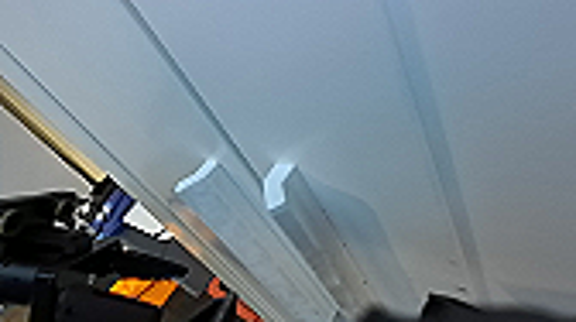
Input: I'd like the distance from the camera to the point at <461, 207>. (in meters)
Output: It's about 0.107 m away.
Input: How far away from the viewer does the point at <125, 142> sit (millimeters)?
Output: That's 300 mm.
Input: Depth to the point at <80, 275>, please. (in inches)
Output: Roughly 10.3 in.
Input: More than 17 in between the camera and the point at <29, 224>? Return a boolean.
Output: false
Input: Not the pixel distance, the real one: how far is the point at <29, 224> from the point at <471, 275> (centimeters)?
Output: Best guess: 33.1 cm.
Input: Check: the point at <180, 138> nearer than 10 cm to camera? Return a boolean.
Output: false
